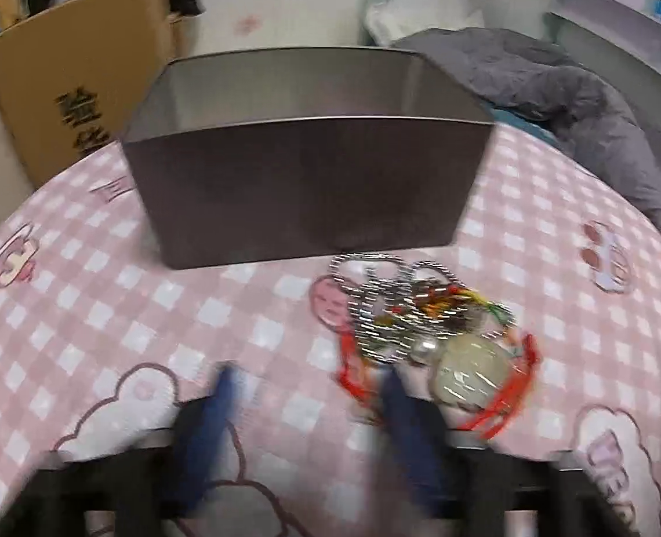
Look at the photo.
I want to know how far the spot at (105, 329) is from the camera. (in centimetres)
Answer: Around 12.8 cm
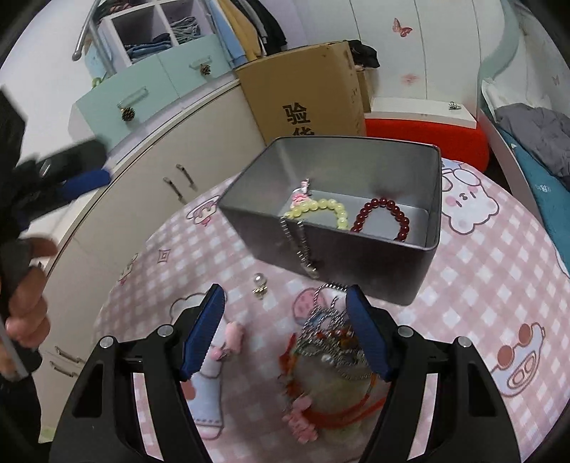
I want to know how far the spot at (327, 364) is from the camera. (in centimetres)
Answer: Around 11.9 cm
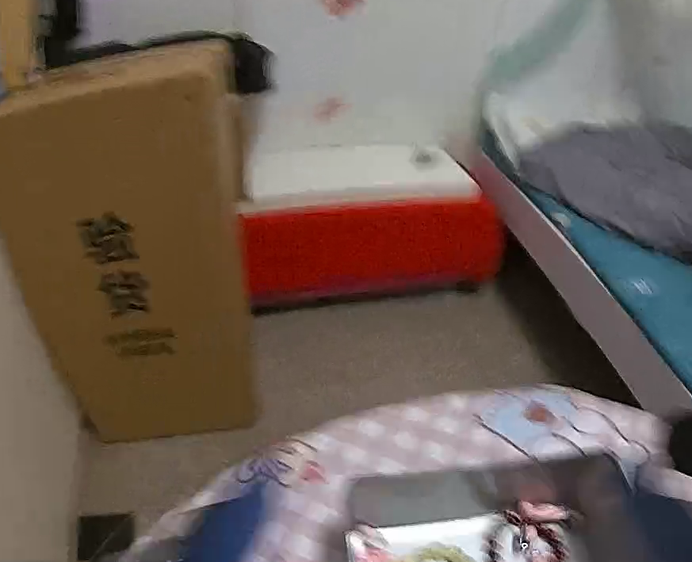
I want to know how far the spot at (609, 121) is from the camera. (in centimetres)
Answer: Around 147.6 cm
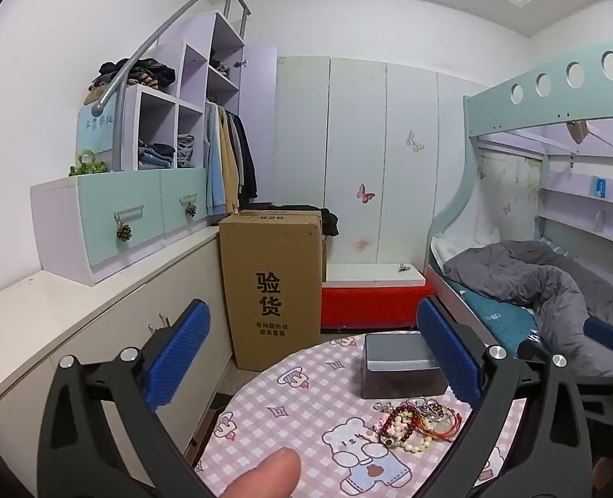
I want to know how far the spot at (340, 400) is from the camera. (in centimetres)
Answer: Around 34.8 cm
